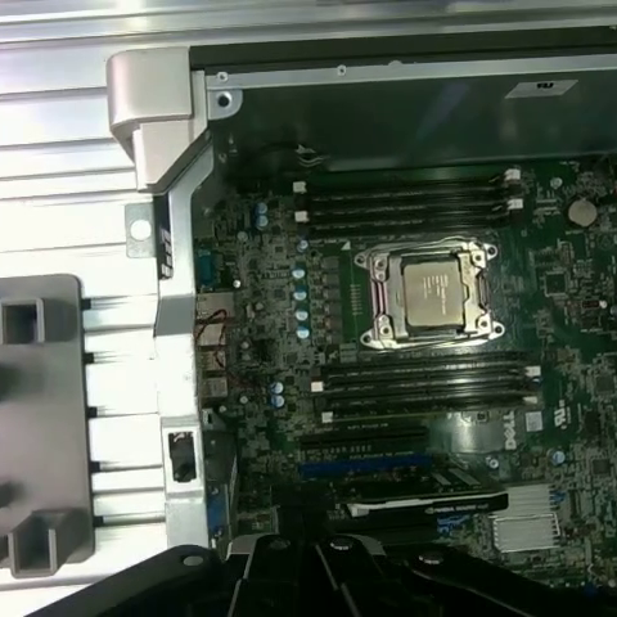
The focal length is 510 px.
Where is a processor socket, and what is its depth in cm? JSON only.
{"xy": [428, 289], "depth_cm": 35.2}
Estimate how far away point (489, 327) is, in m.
0.355
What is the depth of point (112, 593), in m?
0.094
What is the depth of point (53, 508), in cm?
36.2
